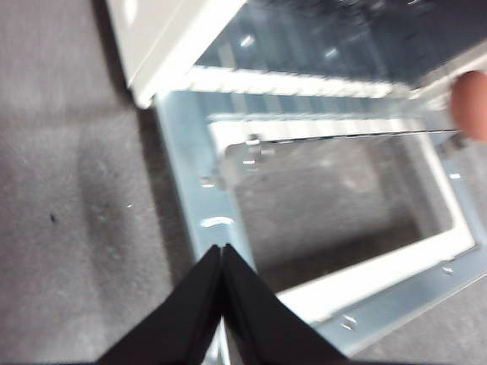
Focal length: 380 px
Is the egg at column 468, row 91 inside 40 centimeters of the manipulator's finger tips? yes
